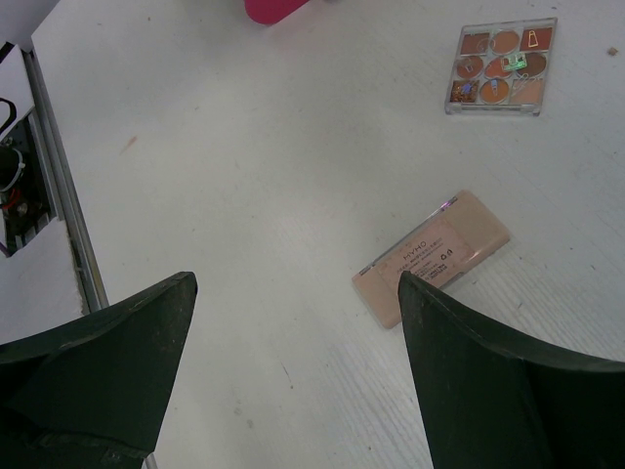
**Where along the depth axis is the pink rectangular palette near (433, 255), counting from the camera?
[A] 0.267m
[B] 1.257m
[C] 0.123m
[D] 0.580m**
A

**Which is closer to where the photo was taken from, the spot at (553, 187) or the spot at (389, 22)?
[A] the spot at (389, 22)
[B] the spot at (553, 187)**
B

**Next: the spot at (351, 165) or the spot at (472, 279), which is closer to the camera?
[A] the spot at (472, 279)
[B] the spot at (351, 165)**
A

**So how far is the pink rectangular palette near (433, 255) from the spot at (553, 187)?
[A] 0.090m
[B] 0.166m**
A

